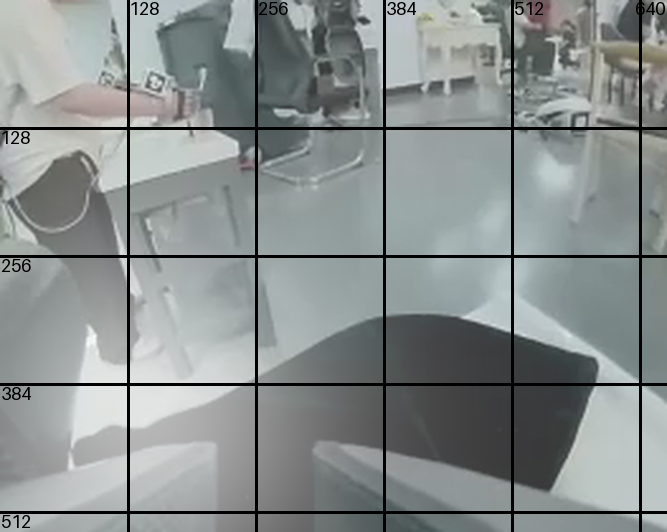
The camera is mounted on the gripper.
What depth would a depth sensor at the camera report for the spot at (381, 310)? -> 1.21 m
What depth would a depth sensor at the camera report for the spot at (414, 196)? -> 1.87 m
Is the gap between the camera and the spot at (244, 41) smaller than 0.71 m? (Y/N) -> N
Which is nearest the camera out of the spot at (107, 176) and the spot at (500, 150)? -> the spot at (107, 176)
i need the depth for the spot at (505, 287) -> 1.23 m
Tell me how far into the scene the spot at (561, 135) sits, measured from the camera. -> 2.53 m
